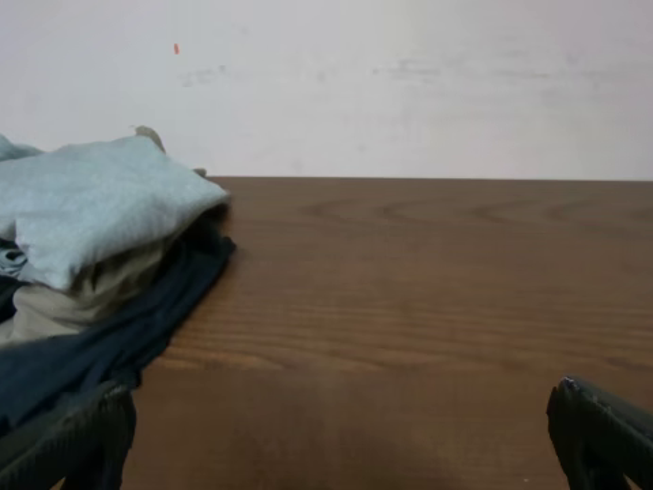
What distance is pixel (441, 237) from the camera at? Reply in plain English.

The depth is 18.6 inches.

How far does the camera sit from pixel (135, 267)? Reply in plain English.

Maybe 12.2 inches.

How far from the camera would you say pixel (142, 470) is? Reply in plain English.

I'd estimate 10.1 inches.

What distance is pixel (257, 296) from the camera at? Reply in plain English.

The depth is 15.4 inches.

Guess how far pixel (525, 147) is from the lens. Reply in plain English.

Pixel (525, 147) sits about 22.8 inches away.

